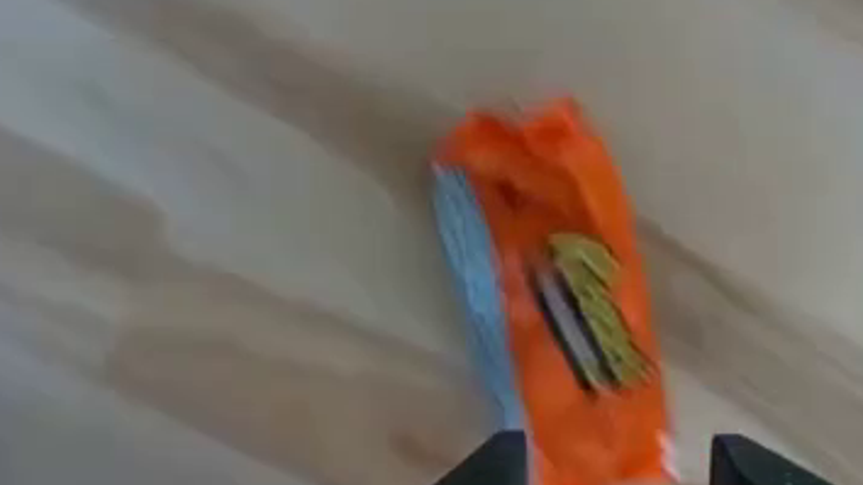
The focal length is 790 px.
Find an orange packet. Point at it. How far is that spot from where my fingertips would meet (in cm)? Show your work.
Where the fingertips would meet: pixel (623, 467), depth ~ 11.0 cm
Orange packet: pixel (535, 162), depth ~ 14.0 cm
Forward = object depth - fingertip depth = 14.0 - 11.0 = 3.0 cm
Right of the fingertips ~ -1.3 cm
Down from the fingertips ~ -4.9 cm
Total distance = sqrt(forward**2 + right**2 + down**2) = sqrt(3.0**2 + (-1.3)**2 + (-4.9)**2) = 5.9 cm
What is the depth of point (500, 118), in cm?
14.0
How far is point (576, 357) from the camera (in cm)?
15.0
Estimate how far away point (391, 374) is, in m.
0.168
